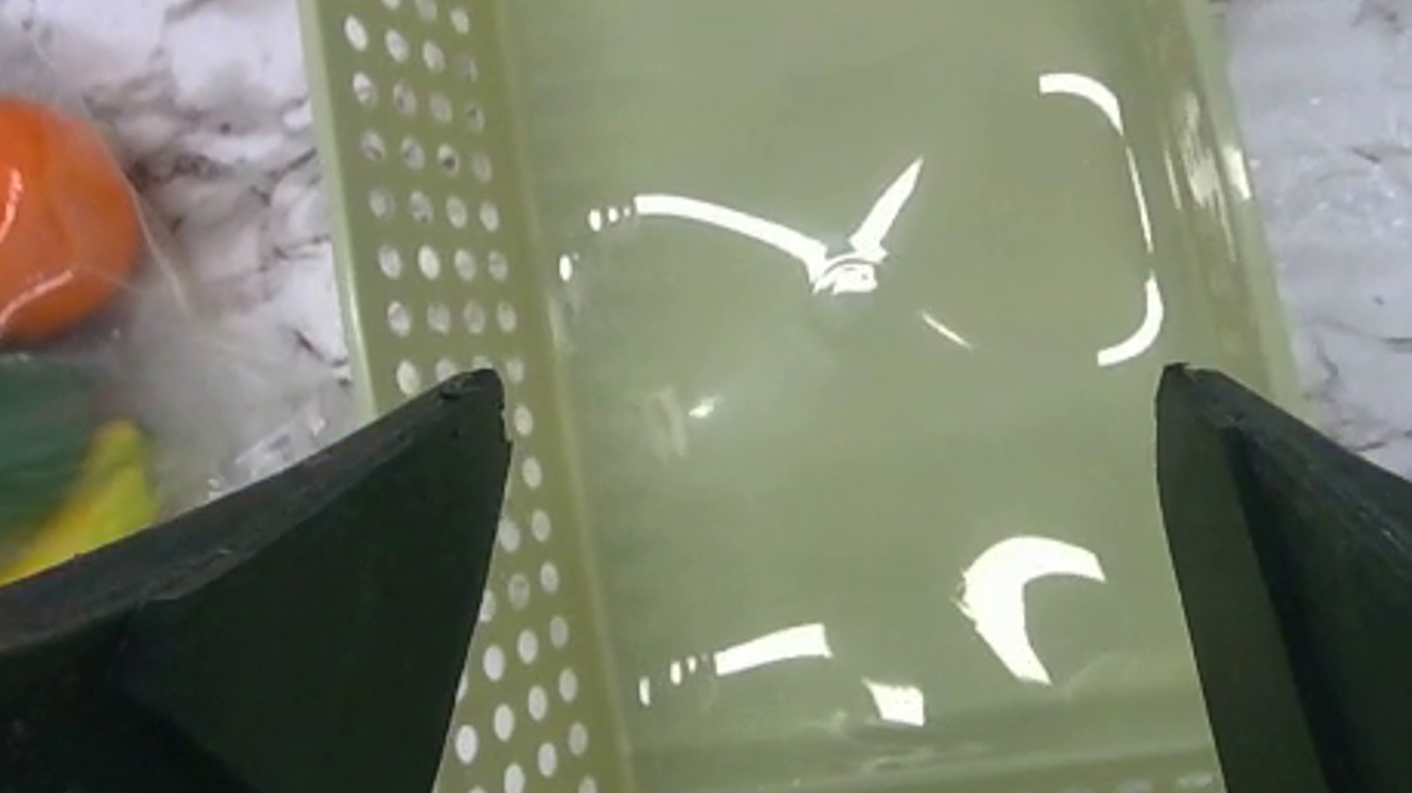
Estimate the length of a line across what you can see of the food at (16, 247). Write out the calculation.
Actual span ≈ 7.1 cm
Edges: (16, 99), (16, 339)
Span in the image = 339 − 99 = 240 px
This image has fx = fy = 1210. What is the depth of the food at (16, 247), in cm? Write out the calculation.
Distance = focal length × actual span ÷ span in the image = 1210 × 7.1 ÷ 240 = 35.8 cm
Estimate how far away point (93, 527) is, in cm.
35.1
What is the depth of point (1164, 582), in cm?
31.9
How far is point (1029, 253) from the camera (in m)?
0.333
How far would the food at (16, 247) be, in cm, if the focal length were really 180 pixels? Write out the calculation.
Distance = focal length × actual span ÷ span in the image = 180 × 7.1 ÷ 240 = 5.3 cm
